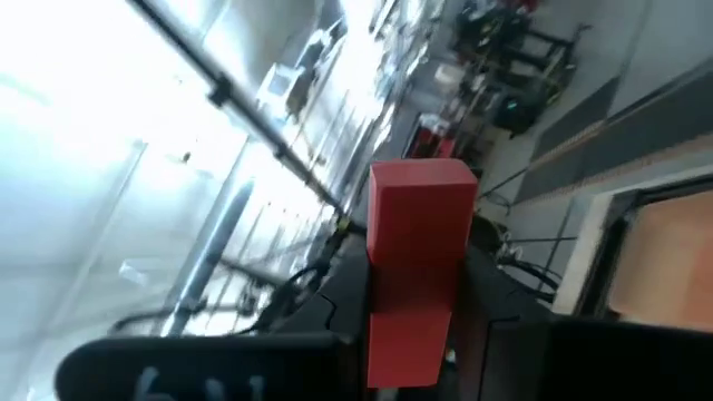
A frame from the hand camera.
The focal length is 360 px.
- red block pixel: (420, 223)
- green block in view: No
